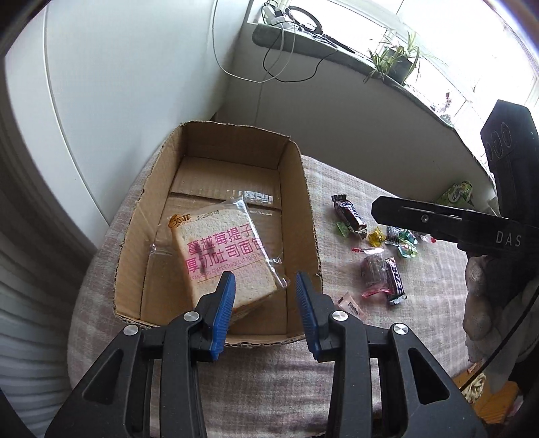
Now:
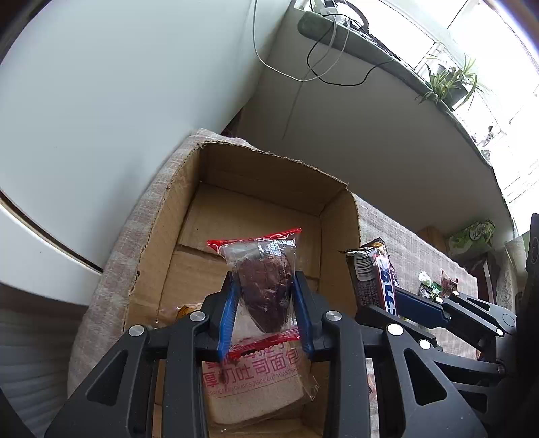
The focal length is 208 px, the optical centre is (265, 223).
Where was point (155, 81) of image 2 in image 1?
[149, 86]
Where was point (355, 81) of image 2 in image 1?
[307, 75]
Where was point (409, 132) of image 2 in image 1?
[364, 110]
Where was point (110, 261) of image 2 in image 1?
[118, 213]
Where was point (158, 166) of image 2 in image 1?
[153, 150]
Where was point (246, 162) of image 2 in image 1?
[214, 134]
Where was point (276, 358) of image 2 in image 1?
[244, 245]
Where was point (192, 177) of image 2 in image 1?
[178, 148]
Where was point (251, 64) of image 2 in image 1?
[217, 76]
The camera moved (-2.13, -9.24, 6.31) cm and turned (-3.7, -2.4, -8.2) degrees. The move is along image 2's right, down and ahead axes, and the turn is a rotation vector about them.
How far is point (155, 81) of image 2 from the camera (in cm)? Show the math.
In image 1: (149, 86)
Lens distortion: too large to triangulate
Depth ≈ 13.3 cm
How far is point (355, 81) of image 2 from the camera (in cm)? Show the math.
In image 1: (307, 75)
Lens distortion: too large to triangulate
Depth ≈ 42.7 cm
